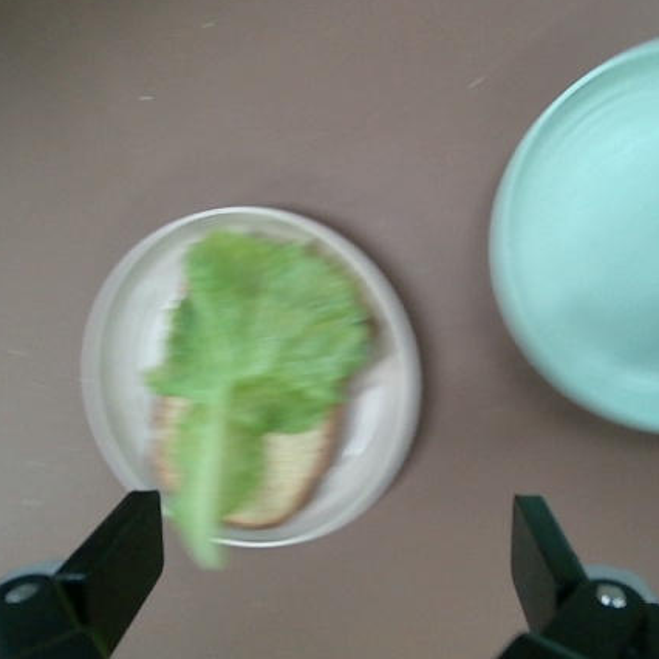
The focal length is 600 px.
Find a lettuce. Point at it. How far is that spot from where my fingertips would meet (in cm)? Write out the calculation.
Where the fingertips would meet: at (343, 508), depth ≈ 16.4 cm
Lettuce: at (266, 341), depth ≈ 32.5 cm
Forward = object depth - fingertip depth = 32.5 - 16.4 = 16.1 cm
Right of the fingertips ≈ -5.2 cm
Down from the fingertips ≈ -3.2 cm
Distance = √(forward² + right² + down²) = √(16.1² + (-5.2)² + (-3.2)²) = 17.2 cm
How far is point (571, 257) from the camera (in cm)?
32.9
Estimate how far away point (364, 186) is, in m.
0.35
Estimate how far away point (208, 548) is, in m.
0.31
